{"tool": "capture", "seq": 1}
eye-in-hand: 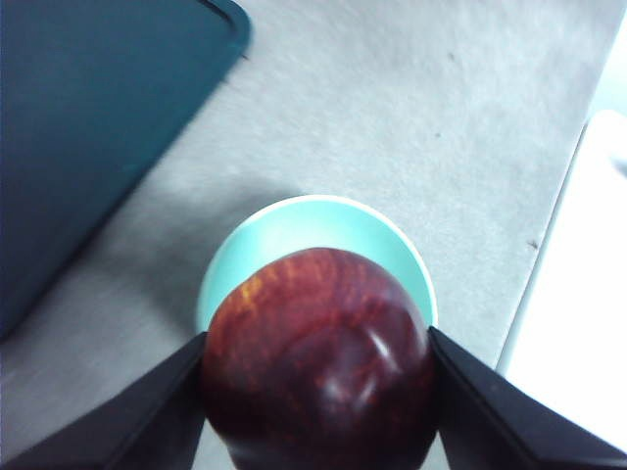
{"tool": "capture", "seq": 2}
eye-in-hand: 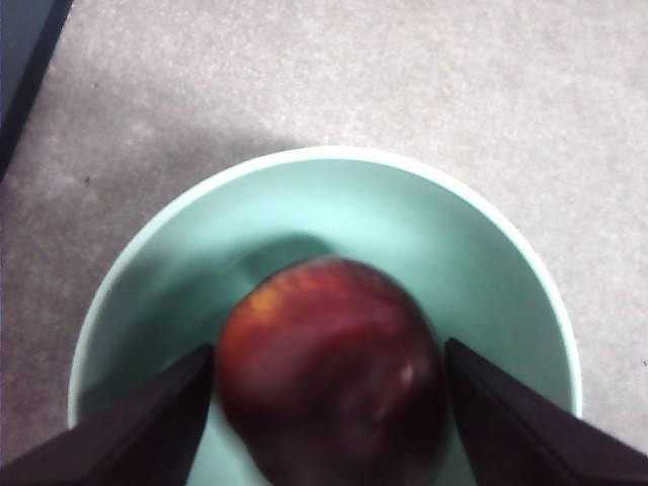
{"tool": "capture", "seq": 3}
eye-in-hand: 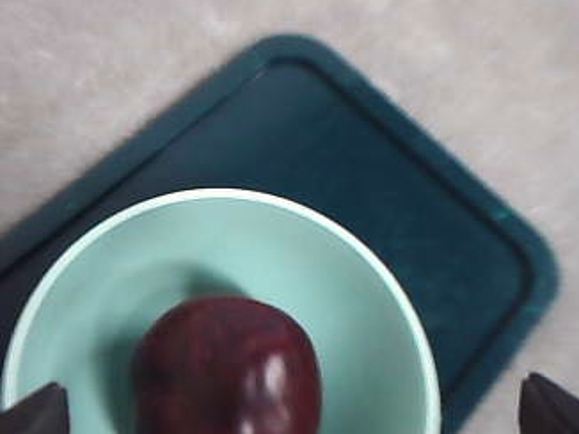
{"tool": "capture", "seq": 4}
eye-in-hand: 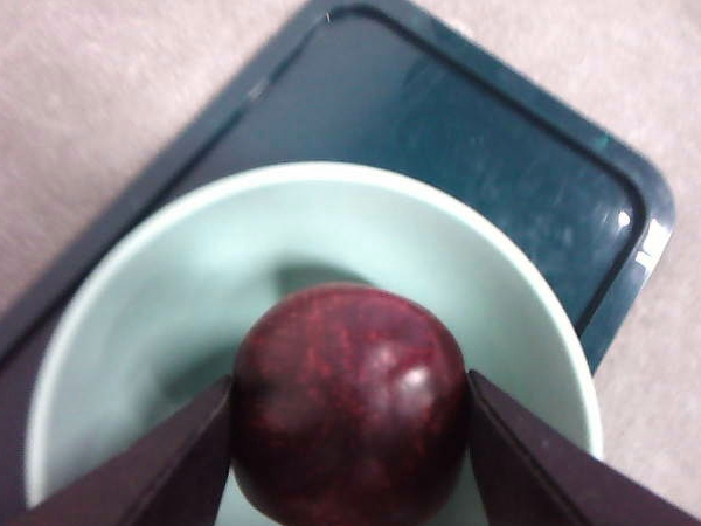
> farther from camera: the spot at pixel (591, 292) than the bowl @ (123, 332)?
yes
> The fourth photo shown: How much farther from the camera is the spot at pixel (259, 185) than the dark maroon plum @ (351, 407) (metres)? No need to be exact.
0.03 metres
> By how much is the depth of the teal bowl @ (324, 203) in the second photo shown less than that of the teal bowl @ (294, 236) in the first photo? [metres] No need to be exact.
0.12 metres
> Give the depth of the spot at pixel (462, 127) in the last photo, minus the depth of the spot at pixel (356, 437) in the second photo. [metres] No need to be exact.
0.12 metres
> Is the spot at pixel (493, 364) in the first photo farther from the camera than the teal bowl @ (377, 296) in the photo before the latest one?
yes
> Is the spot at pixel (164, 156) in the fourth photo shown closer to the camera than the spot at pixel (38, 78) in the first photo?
yes
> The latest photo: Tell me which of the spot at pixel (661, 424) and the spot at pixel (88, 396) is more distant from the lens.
the spot at pixel (661, 424)
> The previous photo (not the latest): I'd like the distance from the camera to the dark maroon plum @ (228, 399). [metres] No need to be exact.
0.23 metres
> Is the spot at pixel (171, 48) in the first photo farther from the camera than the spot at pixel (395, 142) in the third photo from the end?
yes
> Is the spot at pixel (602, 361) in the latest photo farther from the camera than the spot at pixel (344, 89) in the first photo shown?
no
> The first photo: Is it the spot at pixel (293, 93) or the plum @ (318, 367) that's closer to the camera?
the plum @ (318, 367)
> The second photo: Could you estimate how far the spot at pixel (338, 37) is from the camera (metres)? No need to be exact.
0.18 metres
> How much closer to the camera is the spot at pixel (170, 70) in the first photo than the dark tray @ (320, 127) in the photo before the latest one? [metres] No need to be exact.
0.04 metres
